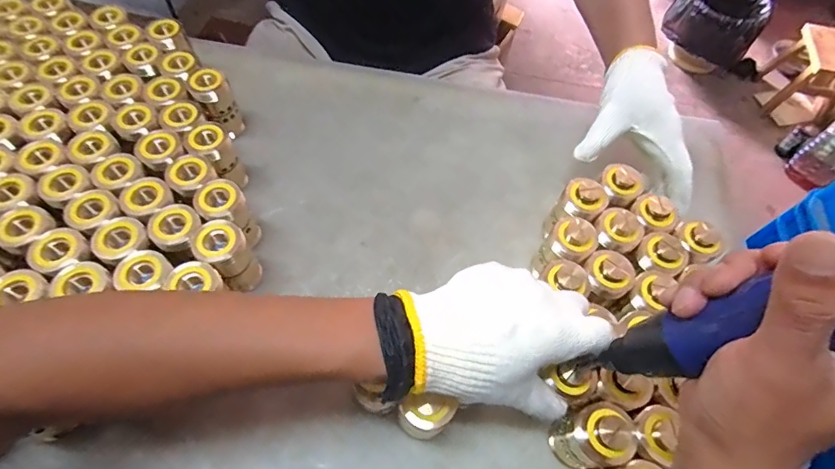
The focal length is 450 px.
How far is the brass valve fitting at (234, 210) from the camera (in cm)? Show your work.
Edges: (193, 195), (261, 234)
True span ~ 7.2 cm
Span in pixels = sqrt((261 - 193)**2 + (234 - 195)**2) = 78 px
Distance = focal length * true span / span in pixels = 450 * 7.2 / 78 = 41.5 cm
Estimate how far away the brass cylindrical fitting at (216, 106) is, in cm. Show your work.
Edges: (196, 70), (242, 131)
True span ~ 8.2 cm
Span in pixels = sqrt((242 - 196)**2 + (131 - 70)**2) = 76 px
Distance = focal length * true span / span in pixels = 450 * 8.2 / 76 = 48.6 cm
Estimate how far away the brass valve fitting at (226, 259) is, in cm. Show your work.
Edges: (199, 228), (260, 281)
True span ~ 7.1 cm
Span in pixels = sqrt((260 - 199)**2 + (281 - 228)**2) = 81 px
Distance = focal length * true span / span in pixels = 450 * 7.1 / 81 = 39.4 cm
